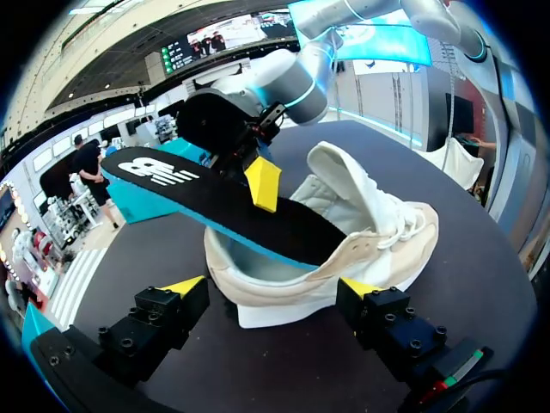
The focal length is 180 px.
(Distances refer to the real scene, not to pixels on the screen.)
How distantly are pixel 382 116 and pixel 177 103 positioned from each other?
7.42 meters

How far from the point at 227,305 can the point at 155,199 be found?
341 mm

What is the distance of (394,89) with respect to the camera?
240.1 cm

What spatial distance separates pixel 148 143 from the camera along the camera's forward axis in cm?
557.5

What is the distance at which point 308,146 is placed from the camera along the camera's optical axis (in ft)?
1.95

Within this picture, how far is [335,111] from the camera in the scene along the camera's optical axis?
4.79 metres

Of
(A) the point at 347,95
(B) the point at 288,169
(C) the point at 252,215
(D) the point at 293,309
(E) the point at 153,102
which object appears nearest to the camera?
(C) the point at 252,215

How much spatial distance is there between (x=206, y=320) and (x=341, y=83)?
6.30 metres

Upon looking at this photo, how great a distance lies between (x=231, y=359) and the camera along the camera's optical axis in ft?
0.47

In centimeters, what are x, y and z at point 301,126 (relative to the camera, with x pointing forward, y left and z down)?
(86.0, -14.4, -43.2)

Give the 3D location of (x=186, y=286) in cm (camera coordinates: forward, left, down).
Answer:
(8.1, 4.5, 4.0)

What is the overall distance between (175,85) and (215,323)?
8469 millimetres

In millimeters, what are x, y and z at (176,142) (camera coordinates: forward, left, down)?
(641, 401, -284)

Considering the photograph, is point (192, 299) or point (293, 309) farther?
point (293, 309)

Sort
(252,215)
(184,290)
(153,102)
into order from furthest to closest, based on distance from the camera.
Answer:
(153,102) > (252,215) > (184,290)

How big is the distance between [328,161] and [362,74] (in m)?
5.04

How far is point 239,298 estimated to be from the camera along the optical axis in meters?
0.14

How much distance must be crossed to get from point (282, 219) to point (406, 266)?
13.0cm

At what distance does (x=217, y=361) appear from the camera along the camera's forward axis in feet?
0.47

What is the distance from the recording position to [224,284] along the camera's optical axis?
0.14 m

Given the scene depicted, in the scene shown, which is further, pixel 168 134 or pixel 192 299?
pixel 168 134

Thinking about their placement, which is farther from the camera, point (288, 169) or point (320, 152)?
point (288, 169)

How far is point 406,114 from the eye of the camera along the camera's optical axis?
2440 millimetres
